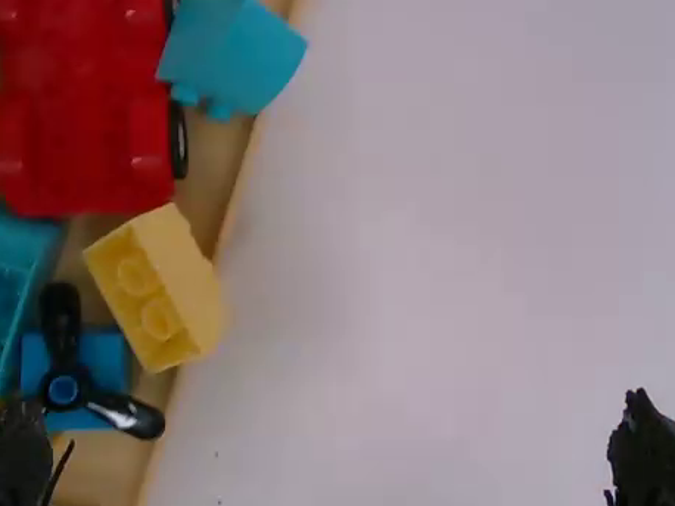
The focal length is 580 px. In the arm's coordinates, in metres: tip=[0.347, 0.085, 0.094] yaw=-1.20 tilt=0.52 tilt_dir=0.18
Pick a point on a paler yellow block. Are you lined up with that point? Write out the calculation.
Paler yellow block: at (158, 291)
Where the gripper would land: (291, 337)
Offset right in the picture ~ -0.045 m
Offset up in the picture ~ 0.021 m
Picture right, in the arm's axes = (cos(yaw), sin(yaw)) = (cos(-1.20), sin(-1.20)) = (0.362, -0.932)
Picture up, in the arm's axes = (-sin(yaw), cos(yaw)) = (0.932, 0.362)
Move = offset right * picture right + offset up * picture up = -0.045 * (0.362, -0.932) + 0.021 * (0.932, 0.362) = (0.003, 0.050) m
New position = tip + move = (0.347, 0.085) + (0.003, 0.050) = (0.350, 0.135) m
Length of the move = sqrt(0.003**2 + 0.050**2) = 0.050 m
Lined up (within 0.02 m)? 0.050 >= 0.02, so no
